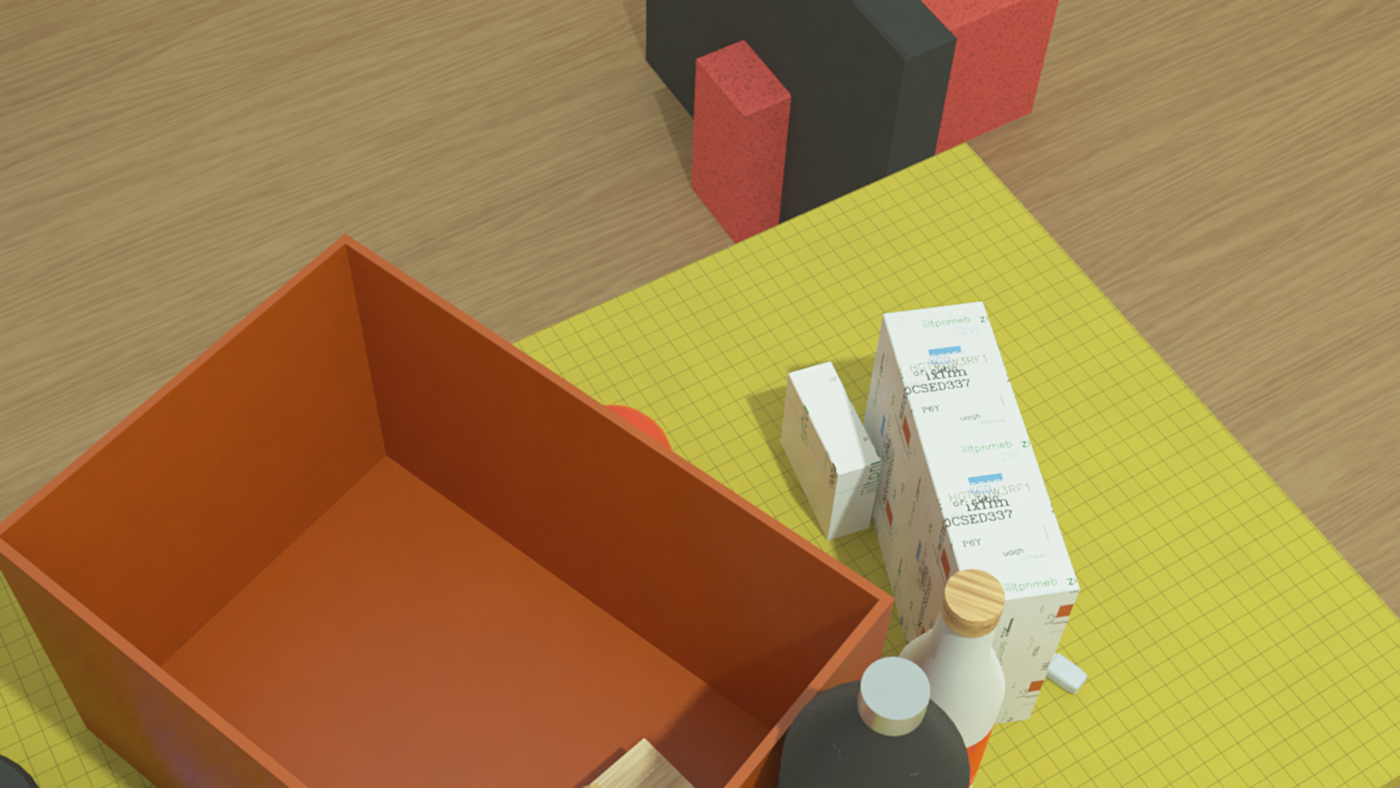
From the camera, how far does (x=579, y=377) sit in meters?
1.282

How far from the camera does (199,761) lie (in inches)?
37.99

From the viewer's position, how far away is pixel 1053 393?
4.220 feet

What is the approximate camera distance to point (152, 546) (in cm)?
106.3

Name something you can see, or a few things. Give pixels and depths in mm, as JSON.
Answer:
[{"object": "box", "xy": [829, 450], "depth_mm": 1157}]

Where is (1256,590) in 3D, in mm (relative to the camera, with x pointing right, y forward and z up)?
(358, 1200, -126)

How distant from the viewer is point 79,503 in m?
0.984

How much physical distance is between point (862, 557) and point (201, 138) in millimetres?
1719

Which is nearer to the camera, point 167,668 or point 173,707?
point 173,707

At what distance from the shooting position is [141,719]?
0.990 metres

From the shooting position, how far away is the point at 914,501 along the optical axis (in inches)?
43.28

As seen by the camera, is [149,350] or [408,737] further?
[149,350]

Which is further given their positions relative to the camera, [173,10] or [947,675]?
[173,10]

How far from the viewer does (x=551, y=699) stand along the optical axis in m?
1.137

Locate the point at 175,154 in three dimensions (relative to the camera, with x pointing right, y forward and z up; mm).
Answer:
(-739, 2627, 337)

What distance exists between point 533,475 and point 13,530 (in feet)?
0.972

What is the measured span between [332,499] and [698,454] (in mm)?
242

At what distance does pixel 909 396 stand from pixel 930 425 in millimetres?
23
